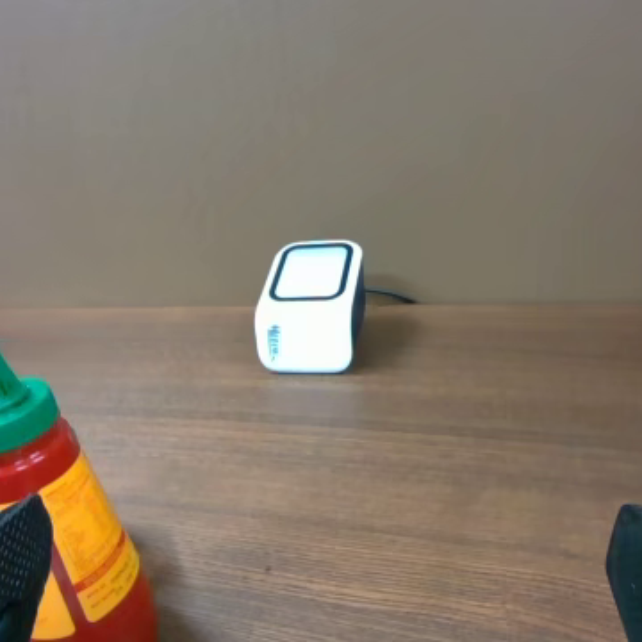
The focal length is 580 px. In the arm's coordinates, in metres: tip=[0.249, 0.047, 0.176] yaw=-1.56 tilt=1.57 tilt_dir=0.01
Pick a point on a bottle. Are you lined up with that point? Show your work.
Bottle: pixel (20, 457)
Where the gripper would land if it went straight down: below the image
Gap right in the image ≈ -0.125 m
Gap up in the image ≈ 0.105 m
Image right, in the arm's axes = (cos(yaw), sin(yaw)) = (cos(-1.56), sin(-1.56)) = (0.011, -1.000)
Image up, in the arm's axes = (-sin(yaw), cos(yaw)) = (1.000, 0.011)
Move = gap right · image right + gap up · image up = -0.125 · (0.011, -1.000) + 0.105 · (1.000, 0.011) = (0.104, 0.126) m
Goal = tip + move = (0.249, 0.047) + (0.104, 0.126) = (0.353, 0.173) m
Length of the move = √(0.104² + 0.126²) = 0.163 m
Lined up (within 0.02 m)? 0.163 ≥ 0.02, so no
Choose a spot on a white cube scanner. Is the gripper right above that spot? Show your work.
White cube scanner: pixel (312, 296)
Where the gripper would land if it went straight down: below the image
Gap right in the image ≈ -0.031 m
Gap up in the image ≈ 0.408 m
Image right, in the arm's axes = (cos(yaw), sin(yaw)) = (cos(-1.56), sin(-1.56)) = (0.011, -1.000)
Image up, in the arm's axes = (-sin(yaw), cos(yaw)) = (1.000, 0.011)
Move = gap right · image right + gap up · image up = -0.031 · (0.011, -1.000) + 0.408 · (1.000, 0.011) = (0.408, 0.035) m
Goal = tip + move = (0.249, 0.047) + (0.408, 0.035) = (0.657, 0.082) m
Length of the move = √(0.408² + 0.035²) = 0.409 m
Lined up (within 0.02 m)? 0.409 ≥ 0.02, so no
